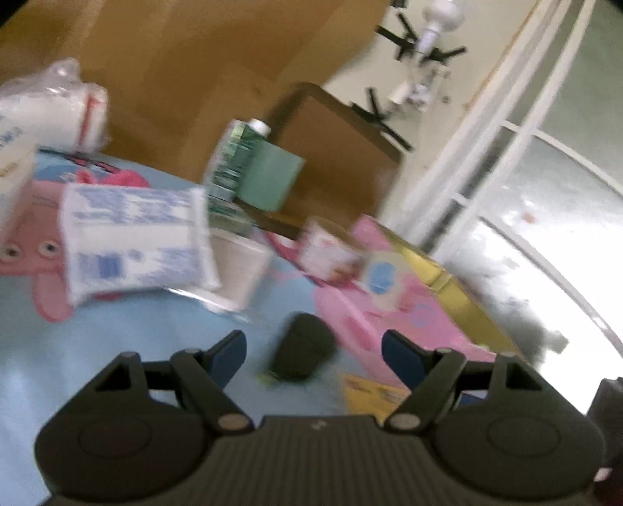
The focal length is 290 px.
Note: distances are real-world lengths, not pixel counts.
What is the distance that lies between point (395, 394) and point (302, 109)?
17.55 inches

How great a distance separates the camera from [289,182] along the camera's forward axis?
0.451 m

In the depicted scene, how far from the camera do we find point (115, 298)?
14.5 cm

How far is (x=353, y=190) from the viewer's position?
611mm

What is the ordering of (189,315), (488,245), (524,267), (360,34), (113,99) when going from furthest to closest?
(488,245)
(524,267)
(360,34)
(113,99)
(189,315)

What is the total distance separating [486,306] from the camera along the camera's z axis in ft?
1.940

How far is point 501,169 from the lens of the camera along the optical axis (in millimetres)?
589

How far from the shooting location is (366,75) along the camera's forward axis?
0.470 metres

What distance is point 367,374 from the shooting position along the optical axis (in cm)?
23.7

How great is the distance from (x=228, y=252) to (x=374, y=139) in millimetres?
441

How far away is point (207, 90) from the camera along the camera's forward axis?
0.357 m

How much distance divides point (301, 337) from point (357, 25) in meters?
0.503

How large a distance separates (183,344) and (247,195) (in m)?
0.315

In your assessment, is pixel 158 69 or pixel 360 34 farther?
pixel 360 34

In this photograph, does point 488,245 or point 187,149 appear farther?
point 488,245

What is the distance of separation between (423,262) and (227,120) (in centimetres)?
47.6

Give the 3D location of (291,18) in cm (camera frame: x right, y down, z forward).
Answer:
(-4.3, -38.5, 32.4)

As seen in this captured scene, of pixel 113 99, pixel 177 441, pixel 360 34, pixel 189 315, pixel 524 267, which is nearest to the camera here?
pixel 177 441

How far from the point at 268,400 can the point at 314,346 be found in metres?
0.058

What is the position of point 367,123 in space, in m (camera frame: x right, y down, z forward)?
(0.099, -0.290, 0.531)

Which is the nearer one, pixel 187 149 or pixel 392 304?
pixel 392 304

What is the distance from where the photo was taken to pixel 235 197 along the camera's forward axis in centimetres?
42.6

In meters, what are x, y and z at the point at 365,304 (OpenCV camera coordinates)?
(0.058, 0.047, 0.357)
